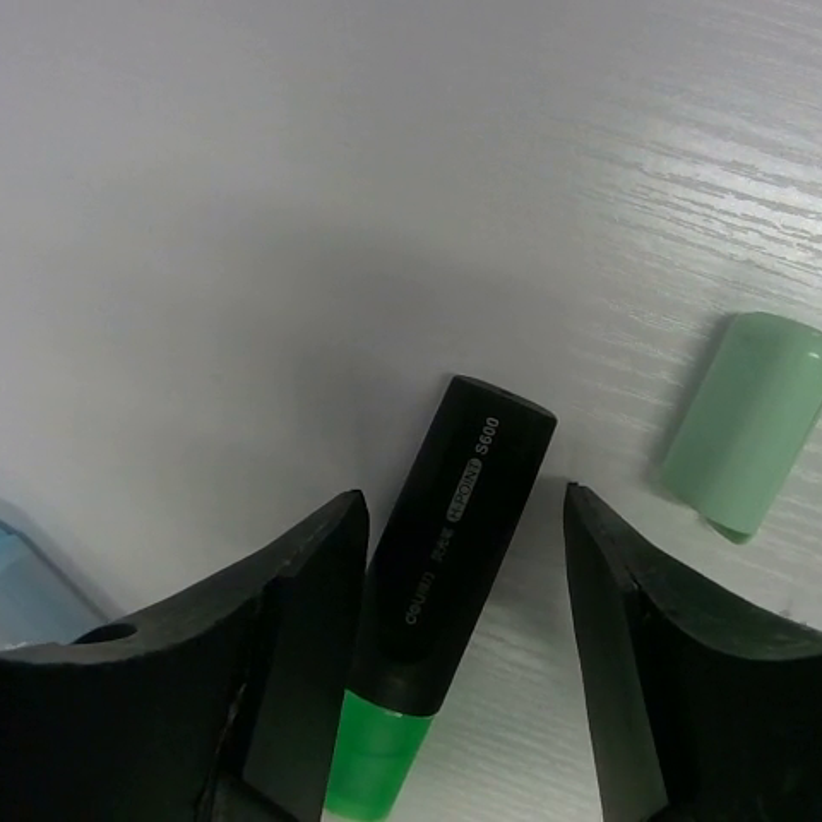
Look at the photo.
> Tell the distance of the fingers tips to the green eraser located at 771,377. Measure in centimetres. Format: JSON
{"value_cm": 6.8}
